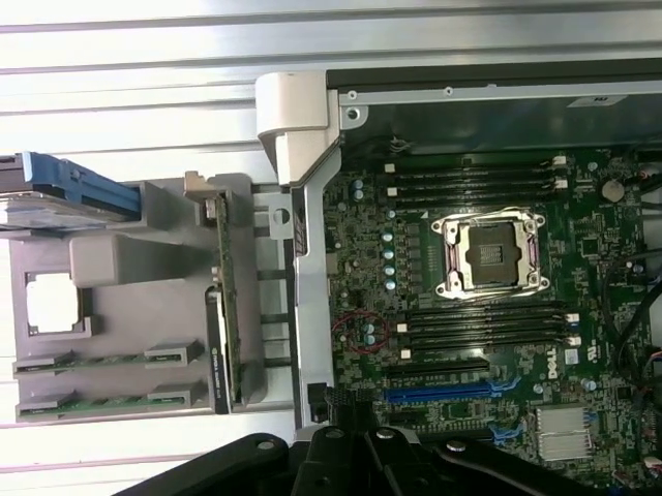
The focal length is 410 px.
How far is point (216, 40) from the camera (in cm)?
37.9
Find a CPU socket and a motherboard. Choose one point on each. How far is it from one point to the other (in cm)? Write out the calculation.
CPU socket: pixel (492, 260), depth ≈ 35.6 cm
Motherboard: pixel (470, 262), depth ≈ 35.6 cm
Offset in the image plane ≈ 2.0 cm
Depth offset = 35.6 - 35.6 = 0.0 cm
Straight-line distance = √(offset in the image plane² + depth offset²) = √(2.0² + 0.0²) = 2.0 cm
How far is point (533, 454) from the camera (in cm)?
35.7
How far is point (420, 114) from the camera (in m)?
0.23
